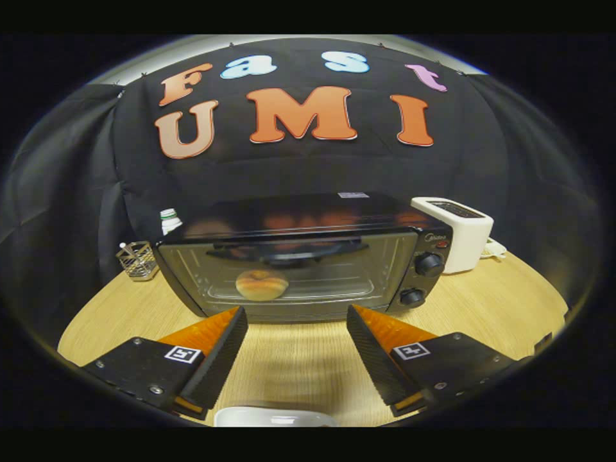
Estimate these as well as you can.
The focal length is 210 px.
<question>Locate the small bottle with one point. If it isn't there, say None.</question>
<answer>[169, 222]</answer>
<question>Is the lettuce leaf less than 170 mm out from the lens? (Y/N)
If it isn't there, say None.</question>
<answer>None</answer>
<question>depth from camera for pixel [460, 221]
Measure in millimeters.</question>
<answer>367</answer>
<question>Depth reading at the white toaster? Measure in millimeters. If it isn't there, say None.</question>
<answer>369</answer>
